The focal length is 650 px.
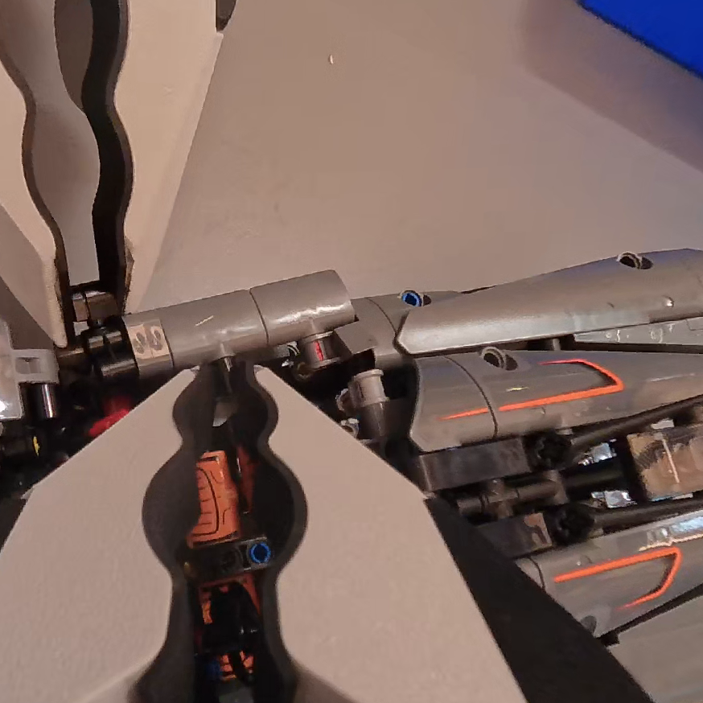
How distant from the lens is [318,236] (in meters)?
0.235

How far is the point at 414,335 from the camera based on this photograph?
16.7 cm

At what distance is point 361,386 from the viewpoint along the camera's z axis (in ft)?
0.514

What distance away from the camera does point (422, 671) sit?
69 millimetres

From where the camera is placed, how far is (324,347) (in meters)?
0.160

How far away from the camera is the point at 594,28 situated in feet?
1.122
